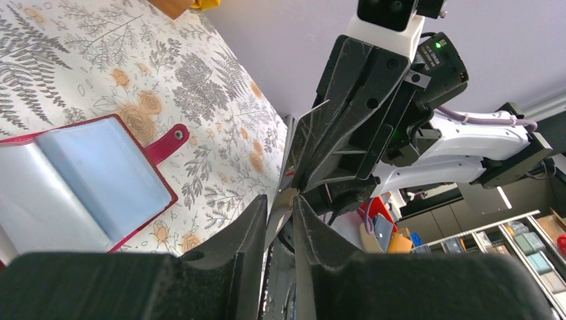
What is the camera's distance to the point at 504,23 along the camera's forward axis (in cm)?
58.4

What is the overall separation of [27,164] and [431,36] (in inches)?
13.74

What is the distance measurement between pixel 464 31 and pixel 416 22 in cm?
51.0

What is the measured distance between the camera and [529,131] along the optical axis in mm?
429

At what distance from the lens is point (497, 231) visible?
3227 mm

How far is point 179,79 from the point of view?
40.2cm

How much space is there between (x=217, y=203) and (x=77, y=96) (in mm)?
180

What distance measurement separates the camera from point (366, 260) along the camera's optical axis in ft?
0.115

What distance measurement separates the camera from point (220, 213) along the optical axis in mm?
350

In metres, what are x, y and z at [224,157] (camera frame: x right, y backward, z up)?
(-0.086, -0.412, 0.009)

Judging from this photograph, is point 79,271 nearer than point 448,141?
Yes

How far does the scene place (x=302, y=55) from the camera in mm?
661

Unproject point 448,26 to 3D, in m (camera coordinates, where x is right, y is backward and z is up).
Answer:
(0.339, -0.586, 0.283)

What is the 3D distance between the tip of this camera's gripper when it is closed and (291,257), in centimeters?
32.1

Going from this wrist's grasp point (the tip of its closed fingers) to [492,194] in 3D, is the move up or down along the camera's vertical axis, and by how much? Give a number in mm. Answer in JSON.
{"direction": "down", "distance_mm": 73}

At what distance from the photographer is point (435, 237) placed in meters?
3.460

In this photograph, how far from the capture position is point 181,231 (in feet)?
0.939

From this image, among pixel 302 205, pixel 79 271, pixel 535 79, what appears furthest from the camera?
pixel 535 79

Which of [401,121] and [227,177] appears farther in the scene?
[227,177]

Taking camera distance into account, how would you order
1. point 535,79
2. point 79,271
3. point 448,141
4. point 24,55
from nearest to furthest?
point 79,271
point 24,55
point 448,141
point 535,79

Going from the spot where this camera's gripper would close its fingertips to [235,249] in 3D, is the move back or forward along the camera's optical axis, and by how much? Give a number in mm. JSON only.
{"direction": "back", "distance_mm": 72}

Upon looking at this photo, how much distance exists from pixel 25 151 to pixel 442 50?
34.5 centimetres

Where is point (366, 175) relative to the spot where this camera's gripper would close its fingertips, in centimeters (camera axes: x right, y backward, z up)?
(7.1, -9.3, 0.8)

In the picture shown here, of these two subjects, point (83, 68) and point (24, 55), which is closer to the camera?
point (24, 55)

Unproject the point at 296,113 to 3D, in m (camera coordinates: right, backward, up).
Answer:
(0.031, -0.766, 0.132)

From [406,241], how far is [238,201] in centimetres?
63.7

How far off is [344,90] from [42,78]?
244mm
